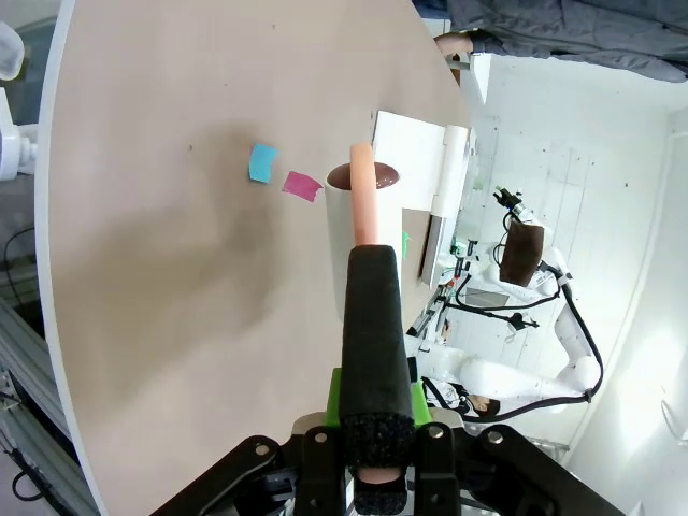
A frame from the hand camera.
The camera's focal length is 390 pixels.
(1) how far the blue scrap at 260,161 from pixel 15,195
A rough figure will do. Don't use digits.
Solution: eighty-five centimetres
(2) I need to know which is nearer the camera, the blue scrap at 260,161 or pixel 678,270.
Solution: the blue scrap at 260,161
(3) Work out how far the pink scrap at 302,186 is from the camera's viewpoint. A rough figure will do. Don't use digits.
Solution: twenty-eight centimetres
